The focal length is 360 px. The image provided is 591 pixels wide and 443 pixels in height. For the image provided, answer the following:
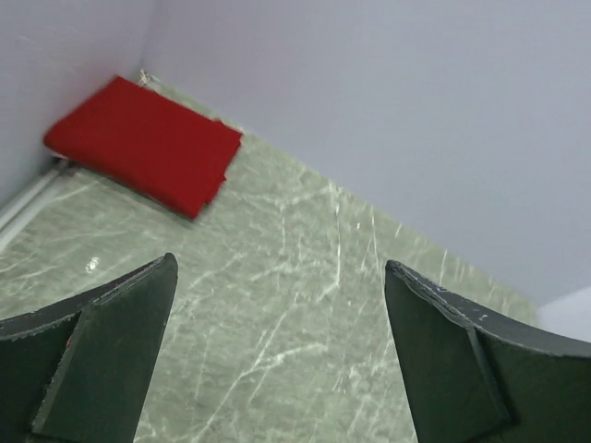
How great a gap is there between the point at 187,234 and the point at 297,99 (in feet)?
1.15

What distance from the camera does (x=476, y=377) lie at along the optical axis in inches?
2.92

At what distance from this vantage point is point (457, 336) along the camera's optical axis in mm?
83

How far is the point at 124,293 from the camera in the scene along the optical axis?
0.10 metres

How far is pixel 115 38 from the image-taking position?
1.854ft

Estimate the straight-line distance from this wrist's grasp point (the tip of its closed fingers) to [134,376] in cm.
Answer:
6.5

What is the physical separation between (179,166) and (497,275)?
856 mm

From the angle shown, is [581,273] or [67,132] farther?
[581,273]

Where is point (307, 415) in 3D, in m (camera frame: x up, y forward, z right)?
(-0.275, 0.515, 0.020)

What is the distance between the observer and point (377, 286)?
0.73 m

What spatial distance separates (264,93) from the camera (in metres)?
0.73

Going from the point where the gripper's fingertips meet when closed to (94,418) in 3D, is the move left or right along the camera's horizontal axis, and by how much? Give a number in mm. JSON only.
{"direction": "left", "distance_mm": 44}

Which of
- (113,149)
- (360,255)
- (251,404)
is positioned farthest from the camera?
(360,255)

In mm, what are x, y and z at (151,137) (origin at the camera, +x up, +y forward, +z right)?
(140, 587, -232)

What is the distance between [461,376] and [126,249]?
0.52 m

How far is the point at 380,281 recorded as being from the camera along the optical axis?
0.74 m

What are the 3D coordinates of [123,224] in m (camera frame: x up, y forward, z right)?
(-0.001, 0.532, -0.253)

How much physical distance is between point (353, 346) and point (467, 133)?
458 millimetres

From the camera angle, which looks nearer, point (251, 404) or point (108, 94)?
point (251, 404)

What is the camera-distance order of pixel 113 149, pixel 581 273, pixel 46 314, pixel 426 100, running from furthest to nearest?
pixel 581 273 → pixel 426 100 → pixel 113 149 → pixel 46 314

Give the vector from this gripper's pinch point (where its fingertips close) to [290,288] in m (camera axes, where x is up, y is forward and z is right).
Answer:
(-0.093, 0.472, -0.001)

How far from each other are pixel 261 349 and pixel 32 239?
1.120 ft

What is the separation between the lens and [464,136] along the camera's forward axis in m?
0.70

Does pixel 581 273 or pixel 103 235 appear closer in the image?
pixel 103 235

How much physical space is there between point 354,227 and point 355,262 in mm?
92

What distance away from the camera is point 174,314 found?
1.641 feet

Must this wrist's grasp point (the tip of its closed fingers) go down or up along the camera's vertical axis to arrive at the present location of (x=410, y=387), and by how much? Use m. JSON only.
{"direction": "down", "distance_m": 0.035}
